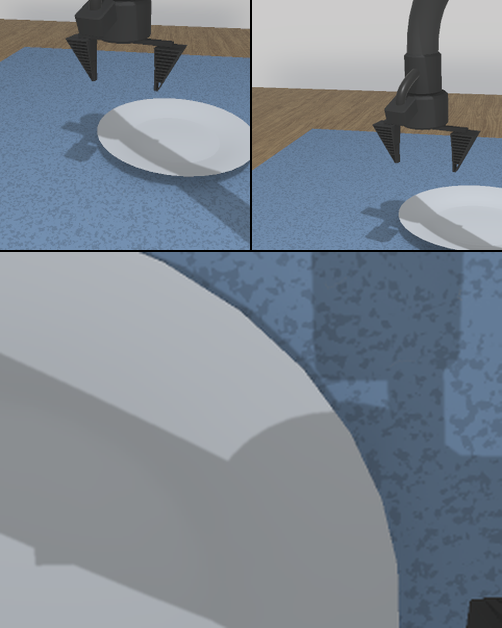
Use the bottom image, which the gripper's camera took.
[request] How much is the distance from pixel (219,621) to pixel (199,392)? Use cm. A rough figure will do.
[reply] Around 8 centimeters
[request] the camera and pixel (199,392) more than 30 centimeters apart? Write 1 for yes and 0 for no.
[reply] 0
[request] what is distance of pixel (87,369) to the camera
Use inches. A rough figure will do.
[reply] Around 8 inches
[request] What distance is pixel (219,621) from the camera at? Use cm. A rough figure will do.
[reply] Around 24 centimeters
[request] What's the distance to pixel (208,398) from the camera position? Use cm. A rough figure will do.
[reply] Around 20 centimeters
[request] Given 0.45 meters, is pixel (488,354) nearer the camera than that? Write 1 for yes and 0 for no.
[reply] 1
